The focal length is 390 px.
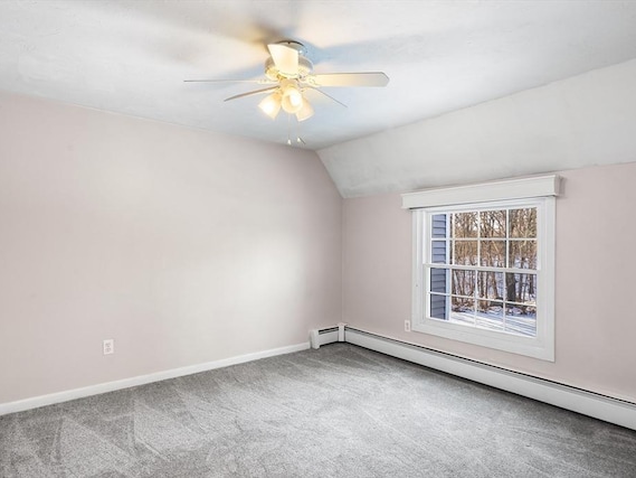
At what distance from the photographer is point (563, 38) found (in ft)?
6.90

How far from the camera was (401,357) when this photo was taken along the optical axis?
14.1 feet

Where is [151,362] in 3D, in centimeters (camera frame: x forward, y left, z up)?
(374, 156, -115)

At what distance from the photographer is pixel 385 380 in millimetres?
3692

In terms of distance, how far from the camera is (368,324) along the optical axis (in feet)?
16.0

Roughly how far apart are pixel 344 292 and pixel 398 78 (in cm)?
308

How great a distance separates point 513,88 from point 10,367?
434 centimetres

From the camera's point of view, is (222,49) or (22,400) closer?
(222,49)

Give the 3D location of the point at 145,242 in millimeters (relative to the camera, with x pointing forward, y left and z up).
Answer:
(3725, 1602, -32)

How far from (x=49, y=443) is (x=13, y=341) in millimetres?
943

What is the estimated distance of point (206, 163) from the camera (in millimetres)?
4084

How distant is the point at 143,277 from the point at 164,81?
70.5 inches

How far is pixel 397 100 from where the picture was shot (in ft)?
10.2

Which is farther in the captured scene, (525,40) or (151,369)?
(151,369)

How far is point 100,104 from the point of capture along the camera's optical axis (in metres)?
3.36

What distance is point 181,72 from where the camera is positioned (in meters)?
2.68

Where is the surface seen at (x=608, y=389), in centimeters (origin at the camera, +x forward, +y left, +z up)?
(284, -217, -112)

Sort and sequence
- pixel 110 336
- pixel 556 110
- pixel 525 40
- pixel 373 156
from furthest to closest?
1. pixel 373 156
2. pixel 110 336
3. pixel 556 110
4. pixel 525 40

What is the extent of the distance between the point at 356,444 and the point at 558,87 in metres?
2.81

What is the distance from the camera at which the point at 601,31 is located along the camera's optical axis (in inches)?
79.6

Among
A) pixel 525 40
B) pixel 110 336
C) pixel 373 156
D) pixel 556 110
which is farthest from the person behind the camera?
pixel 373 156

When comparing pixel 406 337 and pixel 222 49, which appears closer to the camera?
pixel 222 49

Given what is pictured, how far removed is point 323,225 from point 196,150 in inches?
71.1
